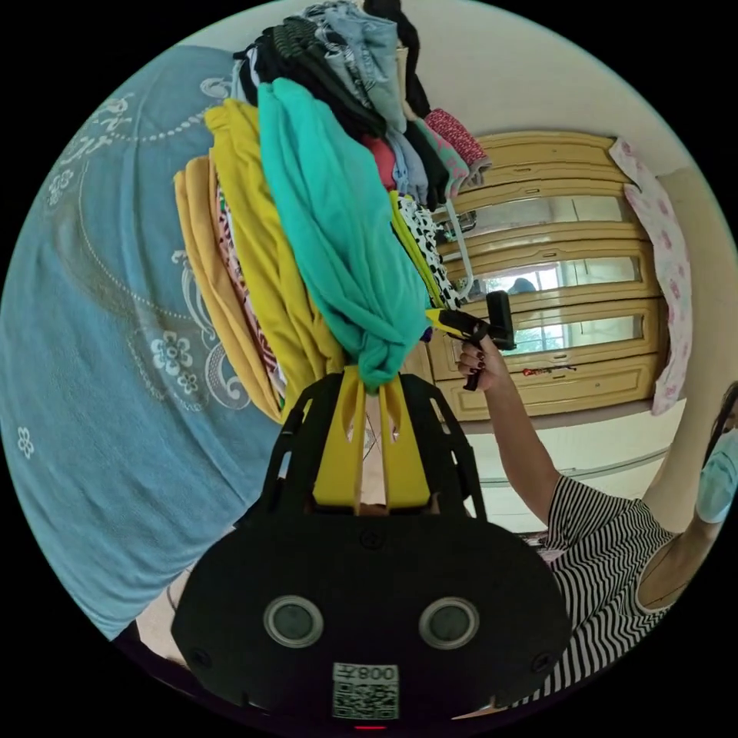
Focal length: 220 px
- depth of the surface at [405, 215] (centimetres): 46
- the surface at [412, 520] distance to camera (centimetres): 5
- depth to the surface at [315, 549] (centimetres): 4
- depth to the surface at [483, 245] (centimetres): 116
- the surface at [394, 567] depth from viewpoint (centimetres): 4
